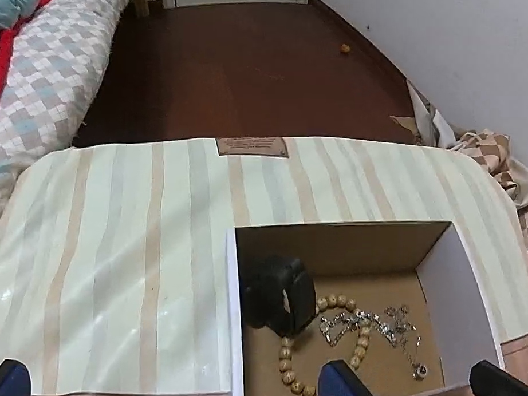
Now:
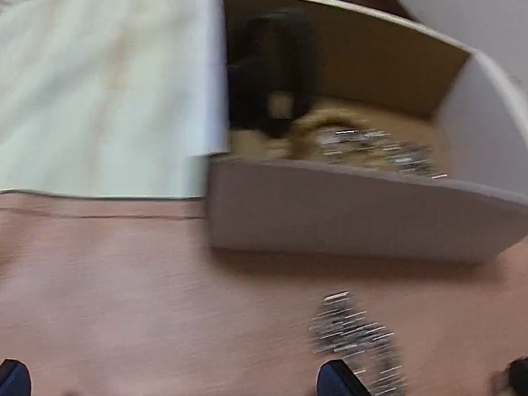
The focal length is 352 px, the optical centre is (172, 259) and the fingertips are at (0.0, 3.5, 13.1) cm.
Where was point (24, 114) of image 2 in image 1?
[79, 314]
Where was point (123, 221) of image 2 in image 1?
out of view
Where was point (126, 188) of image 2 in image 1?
[172, 386]
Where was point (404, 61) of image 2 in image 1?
[389, 245]
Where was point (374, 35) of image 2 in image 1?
[360, 234]
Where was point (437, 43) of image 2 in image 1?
[416, 227]
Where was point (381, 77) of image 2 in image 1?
[369, 259]
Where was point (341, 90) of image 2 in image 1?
[338, 269]
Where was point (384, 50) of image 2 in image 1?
[371, 242]
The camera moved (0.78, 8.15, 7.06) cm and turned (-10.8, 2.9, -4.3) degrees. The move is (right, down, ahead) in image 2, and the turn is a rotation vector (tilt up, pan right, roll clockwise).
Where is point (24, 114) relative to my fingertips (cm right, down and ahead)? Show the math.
Match in image 1: (79, 314)
Lens distortion: too large to triangulate
Estimated depth ≈ 20.2 cm
Right of the camera ≈ -9.7 cm
Down from the camera ≈ -9.5 cm
Offset = (right, down, depth) - fingertips = (-9.7, -9.5, 20.2) - (0.0, 3.5, 13.1) = (-9.7, -13.0, 7.1) cm
Between the fingers? no
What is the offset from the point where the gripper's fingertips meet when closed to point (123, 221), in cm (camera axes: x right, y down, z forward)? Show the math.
Match in image 1: out of view, so can't triangulate
Estimated depth ≈ 17.2 cm
Right of the camera = (x - centre x) · depth / focal length = (123 - 172) · 17.2 / 352 = -2.4 cm
Down from the camera = (y - centre y) · depth / focal length = (221 - 259) · 17.2 / 352 = -1.9 cm
Offset = (right, down, depth) - fingertips = (-2.4, -1.9, 17.2) - (0.0, 3.5, 13.1) = (-2.4, -5.4, 4.1) cm
Between the fingers? no
